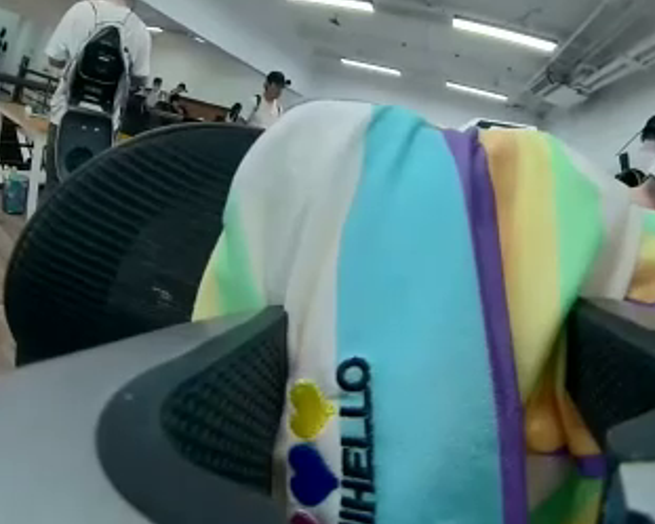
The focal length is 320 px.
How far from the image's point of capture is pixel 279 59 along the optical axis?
5.431 meters

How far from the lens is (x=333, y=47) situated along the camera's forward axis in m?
5.288

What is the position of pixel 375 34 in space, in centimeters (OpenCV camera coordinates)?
(67.5, -401.5, 469.8)

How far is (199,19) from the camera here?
3455 mm

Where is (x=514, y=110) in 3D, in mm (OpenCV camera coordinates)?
(3513, -2765, 4832)

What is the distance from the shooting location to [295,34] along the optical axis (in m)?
5.430

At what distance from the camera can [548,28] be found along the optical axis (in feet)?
9.276

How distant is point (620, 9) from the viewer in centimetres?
176.2

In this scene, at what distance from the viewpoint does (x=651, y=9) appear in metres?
1.495

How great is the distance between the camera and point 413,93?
5261 millimetres

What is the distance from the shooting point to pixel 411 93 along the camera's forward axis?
527.2cm
